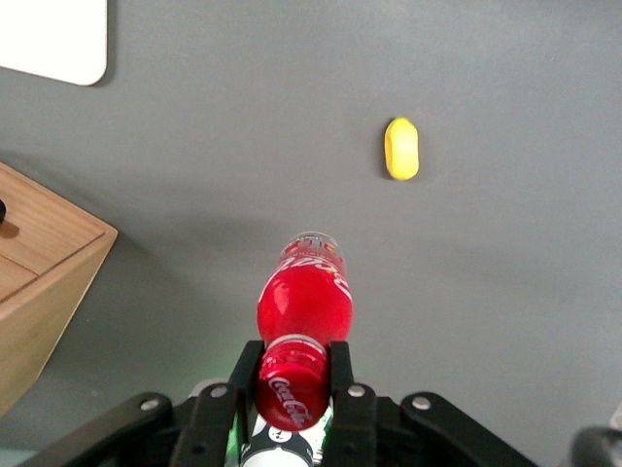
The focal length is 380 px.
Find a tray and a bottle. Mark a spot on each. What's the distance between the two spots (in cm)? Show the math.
Tray: pixel (58, 39), depth ≈ 48.0 cm
Bottle: pixel (302, 303), depth ≈ 17.3 cm
Difference in the image plane ≈ 43.3 cm
Depth difference = 48.0 − 17.3 = 30.7 cm
Total distance = √(difference in the image plane² + depth difference²) = √(43.3² + 30.7²) = 53.1 cm
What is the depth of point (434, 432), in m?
0.091
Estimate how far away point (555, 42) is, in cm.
50.3
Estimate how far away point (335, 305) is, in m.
0.181
